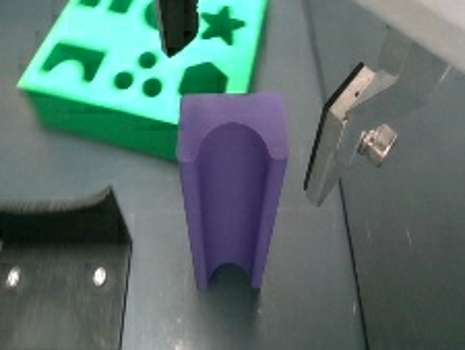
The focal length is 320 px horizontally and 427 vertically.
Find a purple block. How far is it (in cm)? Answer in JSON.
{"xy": [232, 152], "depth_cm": 19.4}
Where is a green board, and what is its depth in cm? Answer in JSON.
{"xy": [102, 73], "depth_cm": 33.3}
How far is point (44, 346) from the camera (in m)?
0.26
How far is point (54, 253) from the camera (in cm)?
29.3
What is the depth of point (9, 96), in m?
0.39
